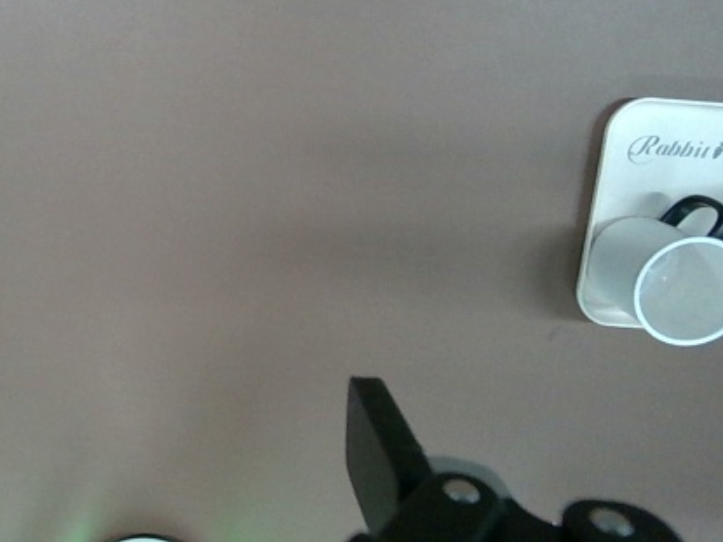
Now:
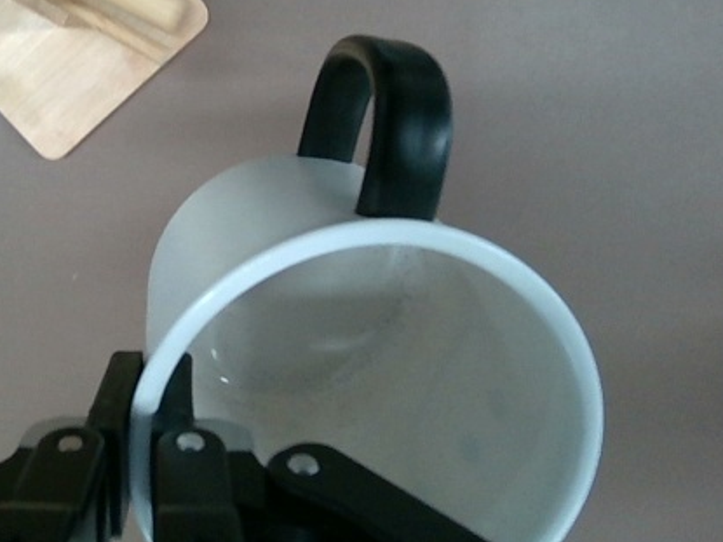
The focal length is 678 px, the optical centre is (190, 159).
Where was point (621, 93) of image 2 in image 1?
out of view
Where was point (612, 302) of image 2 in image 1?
[413, 147]
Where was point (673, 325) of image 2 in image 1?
[464, 174]
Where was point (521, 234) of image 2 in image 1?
[339, 77]
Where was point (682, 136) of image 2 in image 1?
[490, 10]
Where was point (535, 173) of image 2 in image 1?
[357, 26]
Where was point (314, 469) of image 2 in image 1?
on the gripper
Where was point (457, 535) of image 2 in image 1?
on the gripper
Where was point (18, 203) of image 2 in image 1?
out of view
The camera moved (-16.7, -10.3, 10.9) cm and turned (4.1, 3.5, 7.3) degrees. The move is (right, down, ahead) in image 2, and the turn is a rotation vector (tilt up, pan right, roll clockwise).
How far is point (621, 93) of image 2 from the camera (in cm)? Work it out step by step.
In image 1: out of view, so can't triangulate
Estimated depth ≈ 51.6 cm
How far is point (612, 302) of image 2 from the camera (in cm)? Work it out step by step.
In image 1: (413, 147)
Lens distortion: small
Corrected for the turn = (413, 147) rotated by (-4.1, -3.5, -7.3) degrees = (368, 170)
Parallax in x = 368 − 612 = -244 px
Pixels from centre = 368 − 190 = 178 px
Depth = (focal length × move right − pixels from centre × move ahead) / parallax = (678 × (-16.7) − 178 × 10.9) / (-244) = (-11322.6 − 1940.2) / (-244) = -13262.8 / (-244) = 54.4 cm
